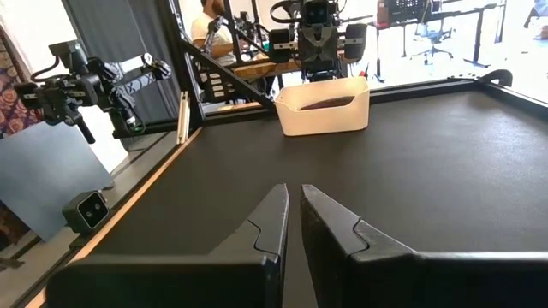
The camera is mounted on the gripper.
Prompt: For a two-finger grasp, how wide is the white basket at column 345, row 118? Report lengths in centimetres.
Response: about 19.0 centimetres

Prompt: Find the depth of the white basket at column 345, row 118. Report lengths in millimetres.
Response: about 580 millimetres

